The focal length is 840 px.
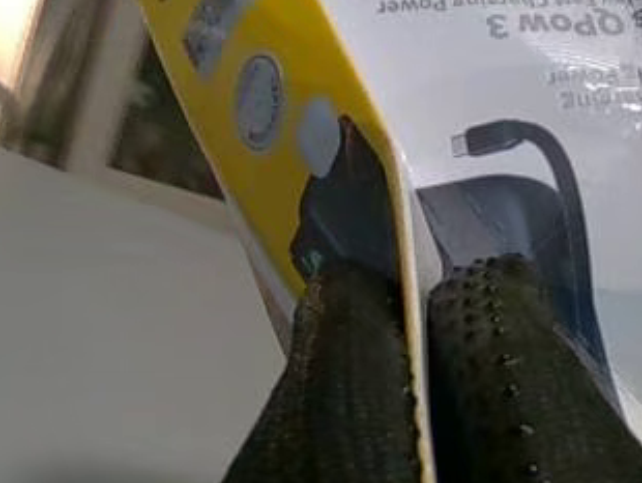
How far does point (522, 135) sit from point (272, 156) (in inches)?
1.66

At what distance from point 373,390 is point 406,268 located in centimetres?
2.1

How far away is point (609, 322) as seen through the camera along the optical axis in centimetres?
12.3

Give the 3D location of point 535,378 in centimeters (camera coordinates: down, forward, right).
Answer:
(1.1, 6.7, 1.7)

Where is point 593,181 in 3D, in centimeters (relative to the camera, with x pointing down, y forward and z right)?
(-1.0, 13.3, 4.4)

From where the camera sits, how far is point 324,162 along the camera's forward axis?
0.11 meters

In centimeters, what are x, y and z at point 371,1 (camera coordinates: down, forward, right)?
(-4.0, 13.8, 0.8)

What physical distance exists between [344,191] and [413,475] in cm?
4.8

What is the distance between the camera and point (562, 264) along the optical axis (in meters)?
0.12

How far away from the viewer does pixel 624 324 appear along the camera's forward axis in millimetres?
123

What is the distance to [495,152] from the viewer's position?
0.13 meters

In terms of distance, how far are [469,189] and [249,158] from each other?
3.3 cm

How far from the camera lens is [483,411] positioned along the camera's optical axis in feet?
0.21

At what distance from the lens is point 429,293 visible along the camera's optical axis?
83mm

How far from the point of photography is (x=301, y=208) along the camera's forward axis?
0.368 ft

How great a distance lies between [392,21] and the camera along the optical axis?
137mm

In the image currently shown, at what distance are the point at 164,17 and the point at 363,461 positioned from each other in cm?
10.2
